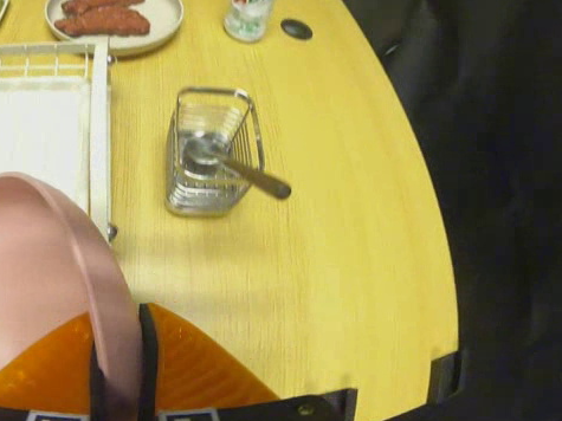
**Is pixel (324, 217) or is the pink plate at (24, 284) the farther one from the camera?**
Pixel (324, 217).

